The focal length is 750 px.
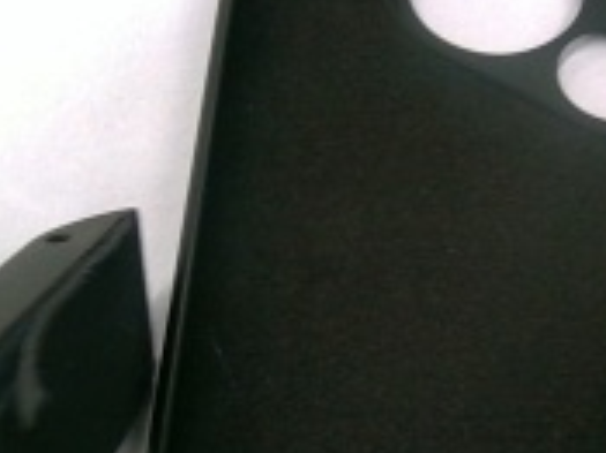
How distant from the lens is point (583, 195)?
94 millimetres

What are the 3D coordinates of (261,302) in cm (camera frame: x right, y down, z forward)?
(-0.5, 0.9, 9.3)

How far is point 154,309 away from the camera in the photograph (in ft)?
0.318

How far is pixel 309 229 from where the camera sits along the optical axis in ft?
0.316

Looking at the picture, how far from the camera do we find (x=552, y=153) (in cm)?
10.0

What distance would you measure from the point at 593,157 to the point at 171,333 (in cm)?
6.1

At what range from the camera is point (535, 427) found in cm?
8.2

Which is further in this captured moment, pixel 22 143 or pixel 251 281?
pixel 22 143

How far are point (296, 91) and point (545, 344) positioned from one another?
4.9 centimetres

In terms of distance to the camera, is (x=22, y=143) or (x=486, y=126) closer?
(x=486, y=126)

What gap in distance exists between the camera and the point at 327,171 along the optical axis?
10.0 centimetres

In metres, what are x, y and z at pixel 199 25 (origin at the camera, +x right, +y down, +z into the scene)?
(-0.017, -0.033, 0.128)

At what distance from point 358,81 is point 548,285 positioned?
3.9 cm

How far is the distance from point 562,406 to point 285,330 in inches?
1.32

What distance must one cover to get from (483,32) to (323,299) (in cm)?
5.5

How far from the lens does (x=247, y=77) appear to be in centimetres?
11.1

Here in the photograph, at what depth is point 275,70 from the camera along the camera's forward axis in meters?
0.109

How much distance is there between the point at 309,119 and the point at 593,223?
0.132 ft

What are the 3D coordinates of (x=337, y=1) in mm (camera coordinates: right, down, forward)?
(6, -36, 122)

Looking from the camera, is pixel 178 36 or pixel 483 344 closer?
pixel 483 344

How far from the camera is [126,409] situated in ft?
0.276
